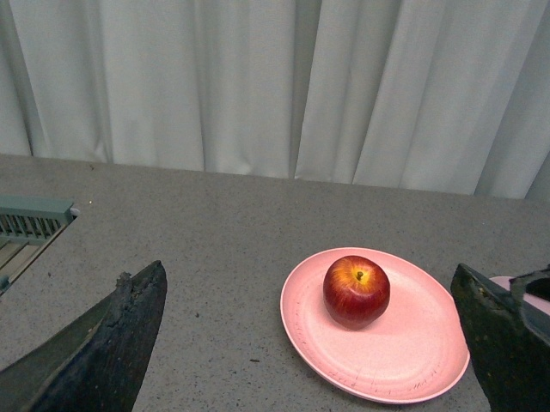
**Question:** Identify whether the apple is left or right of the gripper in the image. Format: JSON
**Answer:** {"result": "right"}

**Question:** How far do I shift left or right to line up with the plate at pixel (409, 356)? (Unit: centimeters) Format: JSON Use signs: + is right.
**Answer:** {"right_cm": 14.6}

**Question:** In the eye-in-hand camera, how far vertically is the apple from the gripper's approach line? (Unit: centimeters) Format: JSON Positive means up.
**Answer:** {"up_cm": -20.2}

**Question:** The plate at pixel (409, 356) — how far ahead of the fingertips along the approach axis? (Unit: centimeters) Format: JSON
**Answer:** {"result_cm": 17.8}

